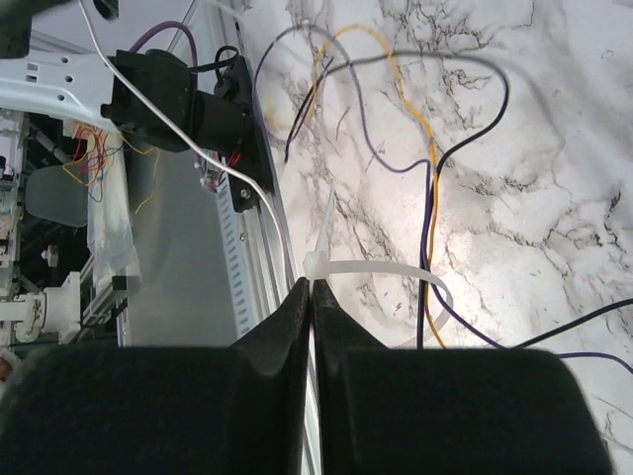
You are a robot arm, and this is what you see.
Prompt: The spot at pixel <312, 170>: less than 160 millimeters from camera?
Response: No.

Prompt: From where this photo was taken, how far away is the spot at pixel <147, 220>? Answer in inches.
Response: 27.4 inches.

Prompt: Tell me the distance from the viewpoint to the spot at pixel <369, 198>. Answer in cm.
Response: 31.8 centimeters or so.

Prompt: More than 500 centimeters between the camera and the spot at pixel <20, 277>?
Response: No.

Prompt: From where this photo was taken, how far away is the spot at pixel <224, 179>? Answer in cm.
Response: Around 49.8 centimeters.

